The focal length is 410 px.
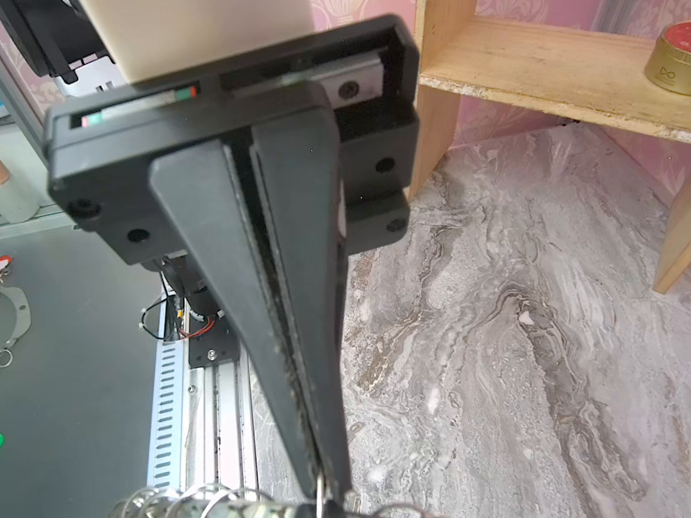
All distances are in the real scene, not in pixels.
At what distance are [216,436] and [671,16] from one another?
0.91m

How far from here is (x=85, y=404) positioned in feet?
1.70

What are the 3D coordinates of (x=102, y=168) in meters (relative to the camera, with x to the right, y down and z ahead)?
(-0.058, -0.020, 0.096)

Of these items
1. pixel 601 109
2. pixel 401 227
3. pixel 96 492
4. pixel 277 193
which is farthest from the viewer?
pixel 601 109

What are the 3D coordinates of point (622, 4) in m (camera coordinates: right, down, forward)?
(0.474, -0.409, 0.777)

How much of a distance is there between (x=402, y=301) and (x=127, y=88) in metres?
0.53

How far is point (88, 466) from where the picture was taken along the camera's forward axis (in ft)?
1.53

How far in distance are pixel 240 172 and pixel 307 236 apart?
2.6 centimetres

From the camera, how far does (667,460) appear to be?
0.46 metres

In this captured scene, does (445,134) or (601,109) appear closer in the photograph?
(601,109)

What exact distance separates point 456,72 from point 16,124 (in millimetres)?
748

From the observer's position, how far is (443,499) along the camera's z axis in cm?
43.7

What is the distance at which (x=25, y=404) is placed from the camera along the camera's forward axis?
20.49 inches

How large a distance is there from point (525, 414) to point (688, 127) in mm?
341

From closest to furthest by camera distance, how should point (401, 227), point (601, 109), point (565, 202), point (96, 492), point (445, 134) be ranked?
point (401, 227) → point (96, 492) → point (601, 109) → point (565, 202) → point (445, 134)

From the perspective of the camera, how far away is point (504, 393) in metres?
0.51

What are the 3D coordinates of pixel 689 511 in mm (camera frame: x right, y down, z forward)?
(348, 242, 426)

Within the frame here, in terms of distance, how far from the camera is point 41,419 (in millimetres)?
506

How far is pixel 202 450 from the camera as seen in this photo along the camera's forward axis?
47.8cm

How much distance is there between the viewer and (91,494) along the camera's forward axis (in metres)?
0.45

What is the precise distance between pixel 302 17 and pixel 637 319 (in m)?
0.63

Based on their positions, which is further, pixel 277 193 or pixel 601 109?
pixel 601 109

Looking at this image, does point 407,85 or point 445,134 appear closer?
point 407,85
